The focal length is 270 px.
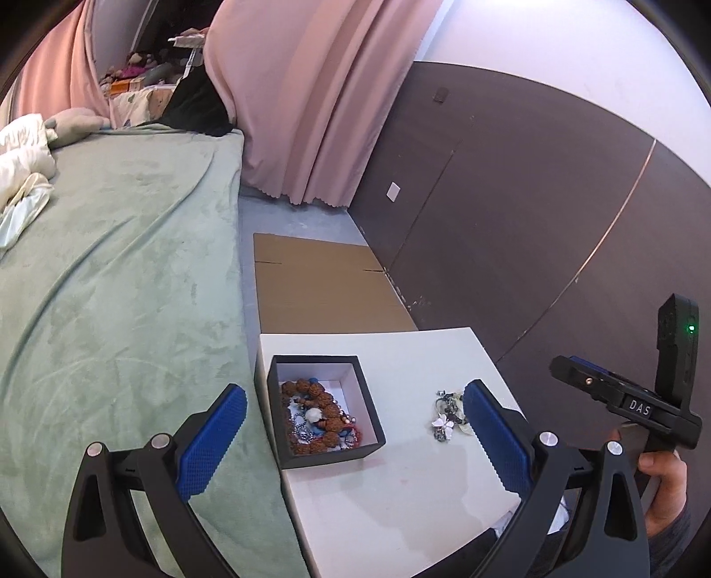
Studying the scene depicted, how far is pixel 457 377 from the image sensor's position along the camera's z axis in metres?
0.457

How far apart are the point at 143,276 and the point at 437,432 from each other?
1.710 ft

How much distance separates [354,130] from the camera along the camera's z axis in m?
1.371

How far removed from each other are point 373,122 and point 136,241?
4.787 ft

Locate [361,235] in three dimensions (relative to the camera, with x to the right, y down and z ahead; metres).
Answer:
(0.042, -0.434, 1.702)

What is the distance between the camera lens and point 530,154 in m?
0.703

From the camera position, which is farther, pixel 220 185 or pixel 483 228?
pixel 483 228

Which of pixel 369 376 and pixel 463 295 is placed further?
pixel 463 295

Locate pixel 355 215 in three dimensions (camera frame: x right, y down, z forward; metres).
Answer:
(-0.001, -0.598, 1.789)

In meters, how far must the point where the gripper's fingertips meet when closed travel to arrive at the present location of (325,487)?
0.210

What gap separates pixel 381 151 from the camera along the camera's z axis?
4.930ft

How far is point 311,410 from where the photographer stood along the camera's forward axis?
0.287 meters

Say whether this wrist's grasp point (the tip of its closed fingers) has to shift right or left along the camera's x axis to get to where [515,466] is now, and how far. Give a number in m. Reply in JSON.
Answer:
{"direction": "right", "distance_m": 0.050}

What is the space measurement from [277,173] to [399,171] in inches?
28.07

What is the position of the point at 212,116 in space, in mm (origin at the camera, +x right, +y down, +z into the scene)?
(-675, -887, 935)

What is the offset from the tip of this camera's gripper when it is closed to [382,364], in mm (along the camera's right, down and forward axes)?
(43, 60, 288)

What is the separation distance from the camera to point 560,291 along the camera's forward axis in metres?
0.659

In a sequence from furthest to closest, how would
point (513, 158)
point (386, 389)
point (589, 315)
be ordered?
point (513, 158) → point (589, 315) → point (386, 389)

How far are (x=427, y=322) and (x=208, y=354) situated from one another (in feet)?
3.323

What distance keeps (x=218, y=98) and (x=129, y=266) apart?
113.1 cm

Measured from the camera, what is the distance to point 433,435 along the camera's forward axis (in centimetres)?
35.3

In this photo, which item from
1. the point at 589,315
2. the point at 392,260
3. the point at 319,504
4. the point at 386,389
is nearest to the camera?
the point at 319,504

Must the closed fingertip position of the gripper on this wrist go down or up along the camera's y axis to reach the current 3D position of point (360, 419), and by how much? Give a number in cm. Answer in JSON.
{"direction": "down", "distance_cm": 10.2}

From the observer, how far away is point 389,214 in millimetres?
1449

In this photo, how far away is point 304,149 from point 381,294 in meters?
0.936

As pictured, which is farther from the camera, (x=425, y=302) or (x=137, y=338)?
(x=425, y=302)

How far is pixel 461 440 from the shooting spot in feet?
1.181
